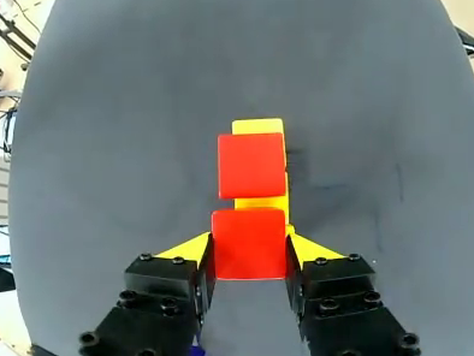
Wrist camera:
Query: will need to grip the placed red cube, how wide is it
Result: Approx. 3.0cm
